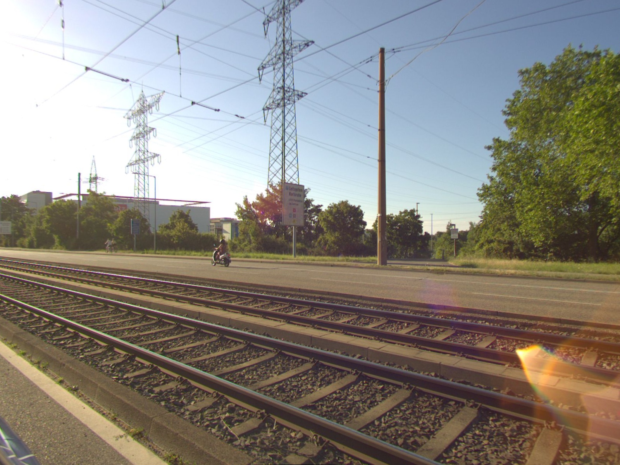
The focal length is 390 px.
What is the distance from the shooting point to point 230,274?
645 inches

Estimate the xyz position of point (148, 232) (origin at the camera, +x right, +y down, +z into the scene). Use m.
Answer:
(-21.79, 0.05, 51.55)

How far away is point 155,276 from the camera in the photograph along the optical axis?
15.4 meters

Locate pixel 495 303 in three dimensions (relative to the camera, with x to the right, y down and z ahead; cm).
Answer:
(425, 158, 897)

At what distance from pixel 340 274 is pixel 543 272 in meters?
8.40

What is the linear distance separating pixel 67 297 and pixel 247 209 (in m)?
33.8

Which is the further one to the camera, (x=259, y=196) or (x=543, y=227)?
(x=259, y=196)

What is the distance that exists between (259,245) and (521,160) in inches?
983

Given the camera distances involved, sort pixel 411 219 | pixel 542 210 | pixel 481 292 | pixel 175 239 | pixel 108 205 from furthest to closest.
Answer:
pixel 108 205
pixel 411 219
pixel 175 239
pixel 542 210
pixel 481 292

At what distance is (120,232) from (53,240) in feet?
106

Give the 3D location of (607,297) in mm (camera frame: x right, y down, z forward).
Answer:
(7793, 1658, 10312)

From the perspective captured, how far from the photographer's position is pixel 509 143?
3468cm

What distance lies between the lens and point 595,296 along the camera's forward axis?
1045cm

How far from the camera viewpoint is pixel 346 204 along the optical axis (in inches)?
1449

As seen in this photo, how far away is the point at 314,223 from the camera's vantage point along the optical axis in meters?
44.4

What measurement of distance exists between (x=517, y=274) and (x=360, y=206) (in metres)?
21.2

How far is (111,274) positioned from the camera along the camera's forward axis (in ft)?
57.3

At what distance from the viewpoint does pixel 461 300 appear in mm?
9385

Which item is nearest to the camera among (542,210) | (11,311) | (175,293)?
(11,311)

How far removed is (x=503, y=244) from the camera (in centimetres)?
3359

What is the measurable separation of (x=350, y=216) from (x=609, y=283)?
75.9 feet

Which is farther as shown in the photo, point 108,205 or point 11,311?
point 108,205

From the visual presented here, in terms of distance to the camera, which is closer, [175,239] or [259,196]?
[175,239]
